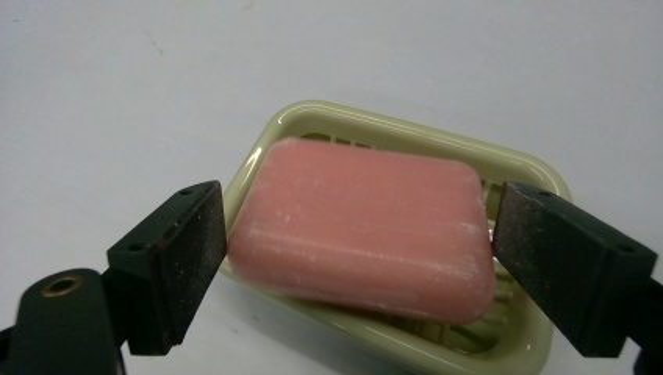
which one closer to camera, pixel (515, 77) or pixel (240, 349)? Answer in JSON.

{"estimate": "pixel (240, 349)"}

What depth would a depth sensor at the camera report for pixel (602, 260) in millimetres? Answer in JSON.

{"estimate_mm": 63}

From the camera, how far is the pale green soap dish seen at (540, 177) in millimetres? Answer in JSON.

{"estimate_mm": 122}

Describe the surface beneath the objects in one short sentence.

It is a plain, whitish, smooth surface.

Pixel (221, 158) is how far from the camera in millimetres? Answer in JSON.

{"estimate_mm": 187}

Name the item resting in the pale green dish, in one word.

Soap

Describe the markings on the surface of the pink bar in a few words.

Whitish, powdery specks and smudges

